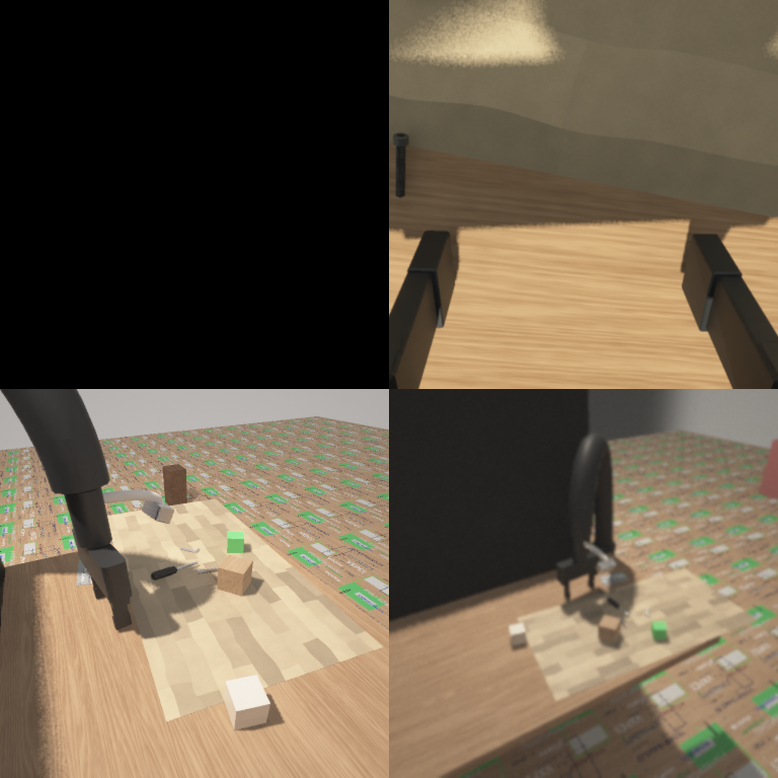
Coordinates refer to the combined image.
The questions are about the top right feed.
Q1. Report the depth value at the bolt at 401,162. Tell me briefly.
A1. About 127 mm.

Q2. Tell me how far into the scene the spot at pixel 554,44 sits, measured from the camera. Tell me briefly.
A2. Roughly 120 mm from the viewpoint.

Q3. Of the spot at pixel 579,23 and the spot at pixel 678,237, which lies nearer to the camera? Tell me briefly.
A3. Pretty sure it's the spot at pixel 579,23.

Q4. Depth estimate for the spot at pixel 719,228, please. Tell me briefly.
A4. Its depth is about 160 mm.

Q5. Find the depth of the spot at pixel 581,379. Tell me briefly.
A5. Approximately 191 mm.

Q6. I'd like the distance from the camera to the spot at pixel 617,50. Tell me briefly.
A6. Roughly 124 mm from the viewpoint.

